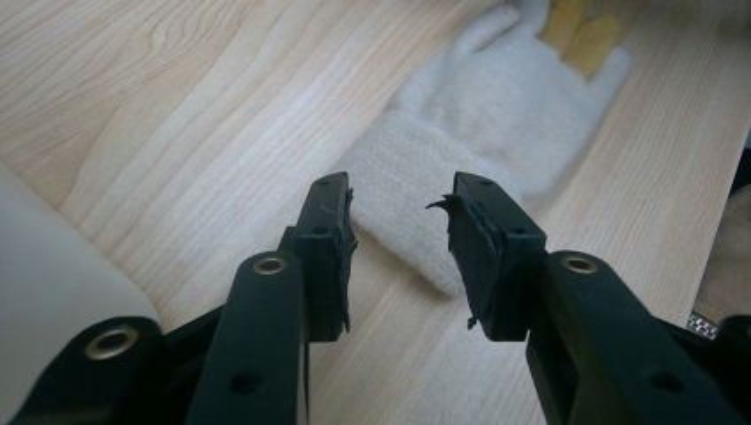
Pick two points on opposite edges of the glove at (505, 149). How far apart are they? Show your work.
Actual size ≈ 9.1 cm
Edge pixels: (415, 73), (555, 190)
Apparent size = √((555 − 415)² + (190 − 73)²) = 182 px
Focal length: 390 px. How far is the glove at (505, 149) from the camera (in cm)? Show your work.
Distance = focal length × actual size / apparent size = 390 × 9.1 / 182 = 19.5 cm
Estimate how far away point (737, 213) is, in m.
0.20
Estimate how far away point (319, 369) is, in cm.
14.0
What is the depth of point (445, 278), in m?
0.15
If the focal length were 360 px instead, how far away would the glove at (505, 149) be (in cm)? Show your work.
Distance = focal length × actual size / apparent size = 360 × 9.1 / 182 = 18.0 cm
